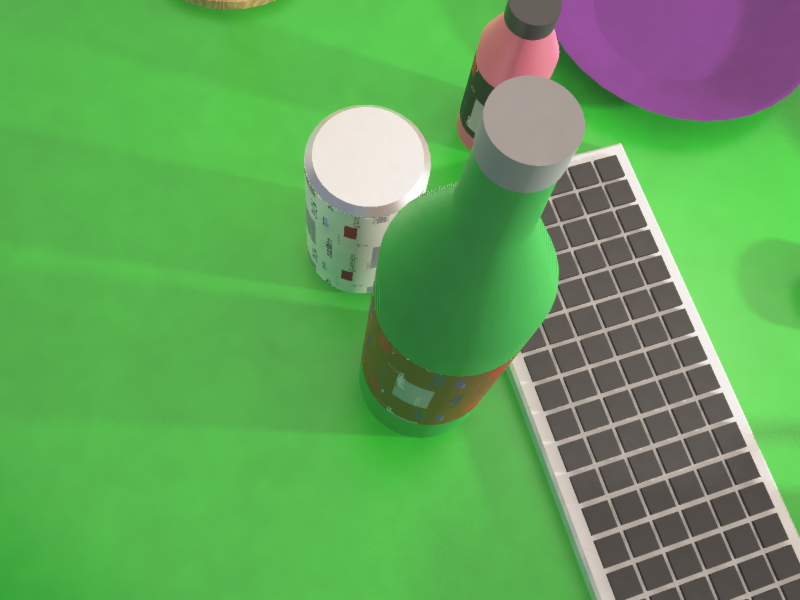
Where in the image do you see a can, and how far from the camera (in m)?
[359,189], 0.434 m

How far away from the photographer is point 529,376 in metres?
0.522

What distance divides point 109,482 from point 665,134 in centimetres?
43.4

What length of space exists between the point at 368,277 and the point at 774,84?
12.95 inches

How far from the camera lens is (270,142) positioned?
1.887ft

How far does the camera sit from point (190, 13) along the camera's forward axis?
1.980 feet

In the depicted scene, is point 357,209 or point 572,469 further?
point 572,469

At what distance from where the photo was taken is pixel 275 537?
0.491 meters

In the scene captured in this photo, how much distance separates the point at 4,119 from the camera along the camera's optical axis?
0.564 metres

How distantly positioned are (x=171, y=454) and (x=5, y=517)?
9.6cm

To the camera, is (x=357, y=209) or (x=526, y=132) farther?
(x=357, y=209)

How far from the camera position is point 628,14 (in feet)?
2.073

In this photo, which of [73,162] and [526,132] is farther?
[73,162]

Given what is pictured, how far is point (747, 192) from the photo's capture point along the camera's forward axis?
59.5cm

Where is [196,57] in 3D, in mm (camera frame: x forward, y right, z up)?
(592, -141, 168)

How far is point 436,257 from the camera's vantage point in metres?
0.315

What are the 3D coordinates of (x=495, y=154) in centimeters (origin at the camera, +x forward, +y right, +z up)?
(24.6, 2.8, 4.2)

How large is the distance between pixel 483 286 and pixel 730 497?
280 millimetres
